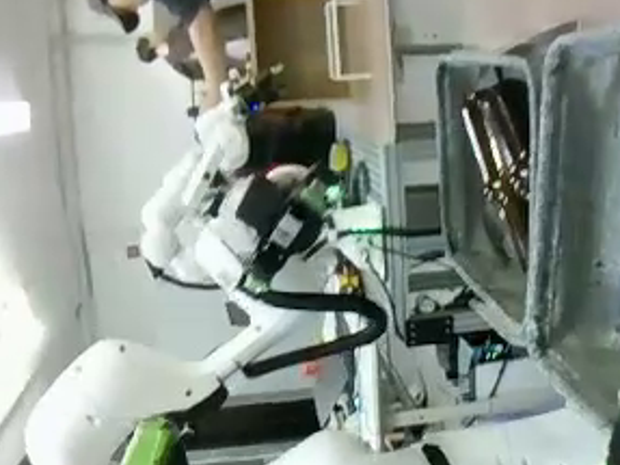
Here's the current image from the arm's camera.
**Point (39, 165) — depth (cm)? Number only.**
460.1

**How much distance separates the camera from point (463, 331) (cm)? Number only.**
228.7

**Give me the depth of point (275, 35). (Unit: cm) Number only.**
238.4

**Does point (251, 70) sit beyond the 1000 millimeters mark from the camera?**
Yes.

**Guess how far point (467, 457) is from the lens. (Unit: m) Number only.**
0.849

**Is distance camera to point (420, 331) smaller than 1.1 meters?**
No.

